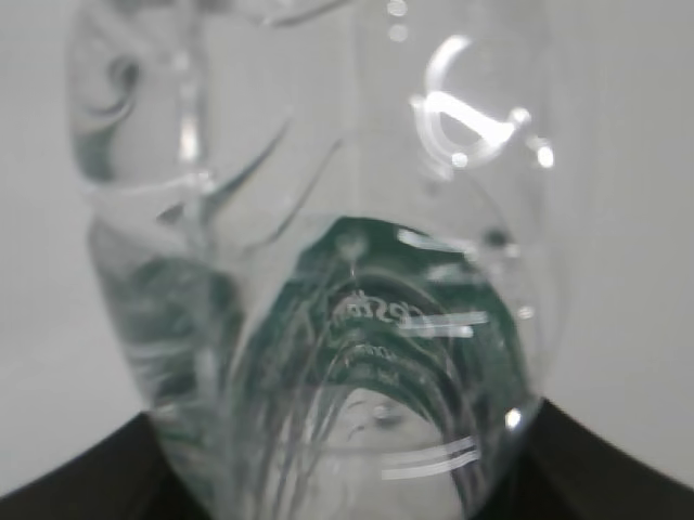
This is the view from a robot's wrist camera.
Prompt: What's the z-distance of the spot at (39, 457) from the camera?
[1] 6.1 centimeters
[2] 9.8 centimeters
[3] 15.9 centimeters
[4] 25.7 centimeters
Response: [4]

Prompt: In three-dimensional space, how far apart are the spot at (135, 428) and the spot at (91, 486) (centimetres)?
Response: 1.5 centimeters.

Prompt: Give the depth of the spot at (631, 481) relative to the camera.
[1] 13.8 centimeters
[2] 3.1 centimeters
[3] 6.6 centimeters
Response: [3]

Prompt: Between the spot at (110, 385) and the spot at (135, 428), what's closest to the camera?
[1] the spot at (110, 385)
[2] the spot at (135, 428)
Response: [2]

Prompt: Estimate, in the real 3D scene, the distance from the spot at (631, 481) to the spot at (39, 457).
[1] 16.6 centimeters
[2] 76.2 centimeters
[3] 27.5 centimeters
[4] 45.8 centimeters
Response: [3]

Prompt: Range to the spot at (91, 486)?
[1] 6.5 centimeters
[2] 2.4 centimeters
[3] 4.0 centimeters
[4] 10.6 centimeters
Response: [1]

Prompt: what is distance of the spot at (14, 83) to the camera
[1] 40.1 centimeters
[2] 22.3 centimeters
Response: [2]

